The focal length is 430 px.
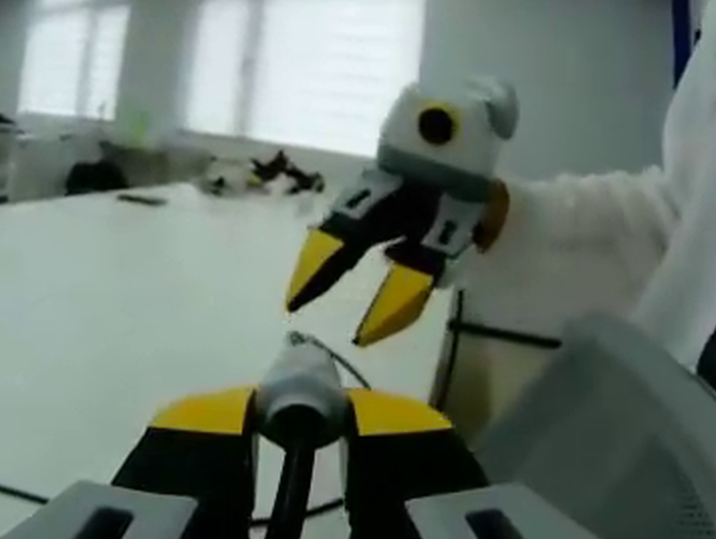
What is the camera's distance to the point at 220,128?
260.8cm

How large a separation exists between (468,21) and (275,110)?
1.320 metres

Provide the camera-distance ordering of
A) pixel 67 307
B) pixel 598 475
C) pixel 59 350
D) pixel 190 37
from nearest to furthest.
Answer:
pixel 598 475 → pixel 59 350 → pixel 67 307 → pixel 190 37

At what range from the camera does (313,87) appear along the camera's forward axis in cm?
241.5

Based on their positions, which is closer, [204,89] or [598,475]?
[598,475]

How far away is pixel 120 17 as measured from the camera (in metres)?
2.532

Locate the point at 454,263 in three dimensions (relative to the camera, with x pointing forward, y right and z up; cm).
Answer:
(24.4, 5.6, 0.2)

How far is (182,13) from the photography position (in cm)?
243.8

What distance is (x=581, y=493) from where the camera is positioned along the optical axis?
0.201 metres

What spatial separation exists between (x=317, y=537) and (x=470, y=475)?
0.290m

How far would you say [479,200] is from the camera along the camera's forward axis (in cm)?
26.8

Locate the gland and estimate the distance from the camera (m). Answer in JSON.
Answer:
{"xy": [301, 402], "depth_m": 0.101}

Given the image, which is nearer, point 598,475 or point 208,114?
point 598,475

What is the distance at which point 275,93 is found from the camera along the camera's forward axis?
247.5 centimetres

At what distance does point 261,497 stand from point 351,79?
7.928 ft

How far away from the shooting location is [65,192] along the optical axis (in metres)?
1.394

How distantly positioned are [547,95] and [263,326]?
219.9cm

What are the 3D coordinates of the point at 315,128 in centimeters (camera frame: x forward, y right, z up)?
(248.4, -24.9, 85.5)
